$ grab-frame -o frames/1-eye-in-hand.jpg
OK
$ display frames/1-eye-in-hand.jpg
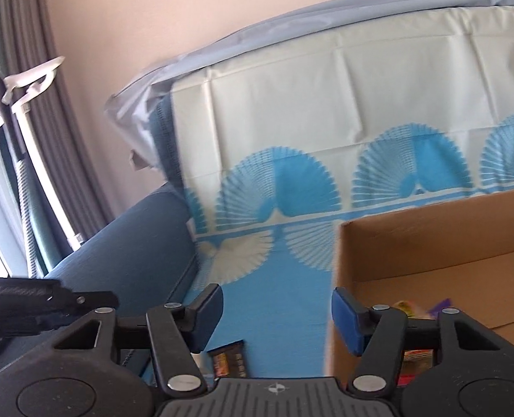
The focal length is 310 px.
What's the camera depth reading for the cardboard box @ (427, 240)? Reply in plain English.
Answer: It's about 37.8 cm away.
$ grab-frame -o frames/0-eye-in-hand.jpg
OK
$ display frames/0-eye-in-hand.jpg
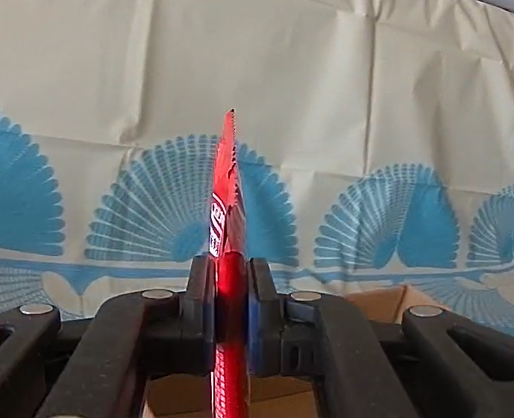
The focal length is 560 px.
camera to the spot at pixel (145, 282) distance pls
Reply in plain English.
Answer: Roughly 61.3 cm.
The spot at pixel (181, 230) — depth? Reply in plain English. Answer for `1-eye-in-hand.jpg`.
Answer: Roughly 64.4 cm.
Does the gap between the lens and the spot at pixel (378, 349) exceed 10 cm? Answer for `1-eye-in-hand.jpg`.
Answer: No
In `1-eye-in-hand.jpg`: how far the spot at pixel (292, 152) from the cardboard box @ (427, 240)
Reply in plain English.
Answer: Looks like 35.0 cm.
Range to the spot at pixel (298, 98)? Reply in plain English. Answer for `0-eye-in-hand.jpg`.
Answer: About 70.0 cm from the camera.
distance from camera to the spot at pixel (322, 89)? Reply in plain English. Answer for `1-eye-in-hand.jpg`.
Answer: It's about 61.7 cm away.
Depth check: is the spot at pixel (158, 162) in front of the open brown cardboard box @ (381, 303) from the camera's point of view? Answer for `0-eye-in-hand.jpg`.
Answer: No
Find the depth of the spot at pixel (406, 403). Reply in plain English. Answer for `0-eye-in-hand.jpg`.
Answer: Around 7.3 cm.
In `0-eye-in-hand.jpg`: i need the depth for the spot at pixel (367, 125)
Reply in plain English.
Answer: Estimated at 74.2 cm.
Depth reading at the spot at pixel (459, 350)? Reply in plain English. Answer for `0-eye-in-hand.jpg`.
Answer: 8.8 cm.
